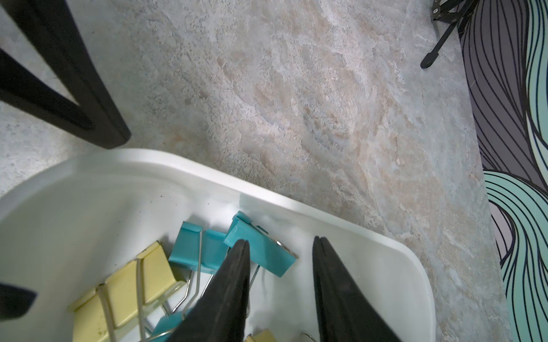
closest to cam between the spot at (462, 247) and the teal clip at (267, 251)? That would be the teal clip at (267, 251).
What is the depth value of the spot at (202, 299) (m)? Depth: 0.059 m.
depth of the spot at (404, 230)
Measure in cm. Maybe 21.7 cm.
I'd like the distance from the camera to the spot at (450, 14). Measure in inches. About 12.4 in from the camera.
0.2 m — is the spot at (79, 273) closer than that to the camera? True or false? true
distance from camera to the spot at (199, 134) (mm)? 157 mm from the camera.
